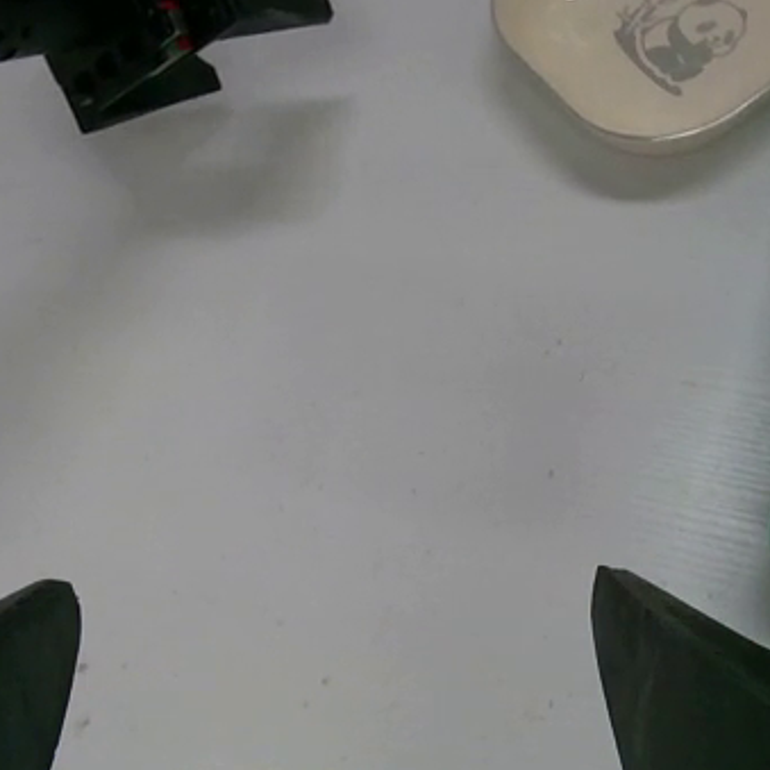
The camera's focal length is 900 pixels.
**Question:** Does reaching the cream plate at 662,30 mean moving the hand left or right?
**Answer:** Right

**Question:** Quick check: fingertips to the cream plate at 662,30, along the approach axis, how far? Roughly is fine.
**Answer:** 34 cm

